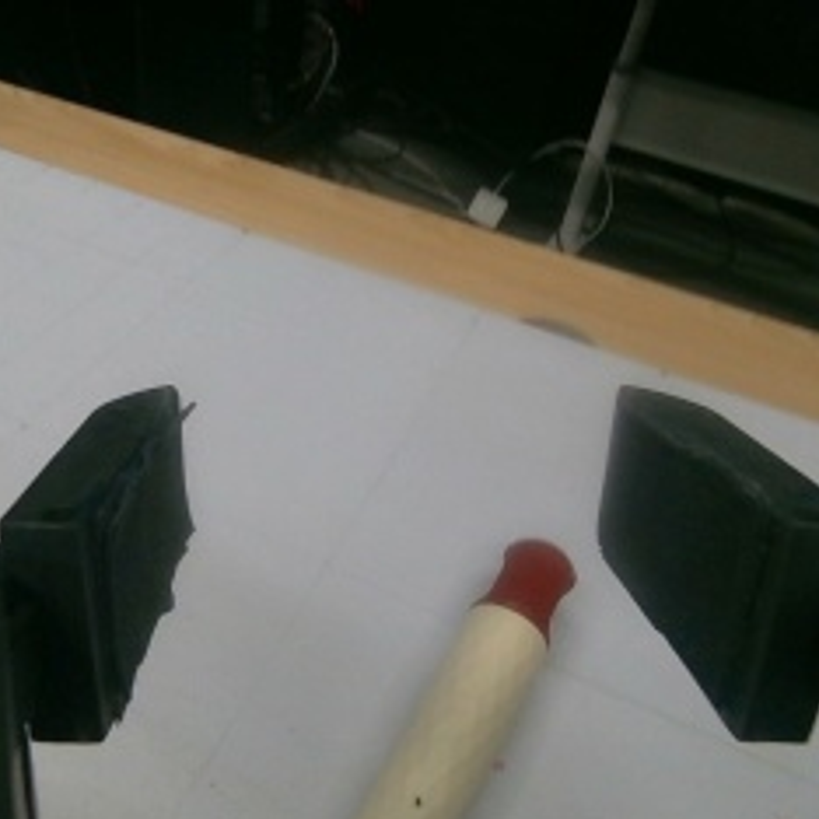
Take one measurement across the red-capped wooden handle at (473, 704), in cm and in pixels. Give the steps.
True size ≈ 2.2 cm
Edges: (432, 682), (512, 726)
Apparent size = sqrt((512 - 432)^2 + (726 - 682)^2) = 91 px
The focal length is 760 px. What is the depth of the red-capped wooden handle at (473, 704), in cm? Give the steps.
Depth = focal length * true size / apparent size = 760 * 2.2 / 91 = 18.4 cm
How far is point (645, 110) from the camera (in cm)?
140.8
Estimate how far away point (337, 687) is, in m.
0.21
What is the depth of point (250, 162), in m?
0.45
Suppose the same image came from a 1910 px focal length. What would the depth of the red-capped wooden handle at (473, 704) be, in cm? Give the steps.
Depth = focal length * true size / apparent size = 1910 * 2.2 / 91 = 46.2 cm
